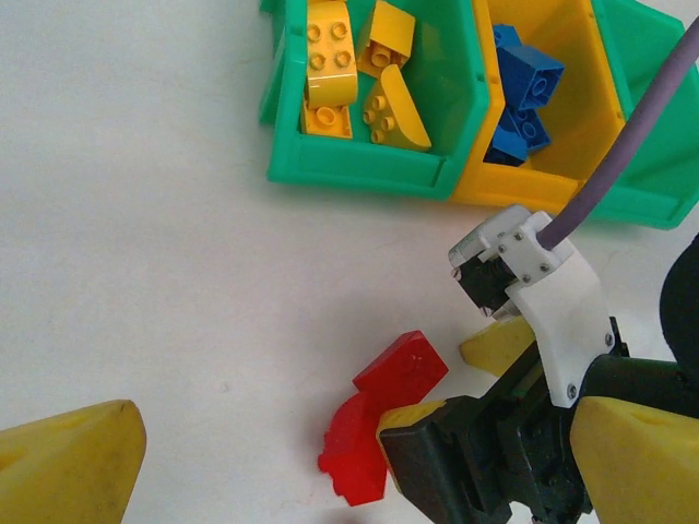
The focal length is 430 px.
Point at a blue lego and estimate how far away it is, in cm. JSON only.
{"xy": [530, 73], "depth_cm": 30.7}
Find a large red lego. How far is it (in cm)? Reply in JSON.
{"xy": [397, 381], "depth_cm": 24.4}
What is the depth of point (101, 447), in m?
0.08
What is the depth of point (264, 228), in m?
0.26
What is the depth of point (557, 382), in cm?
15.6
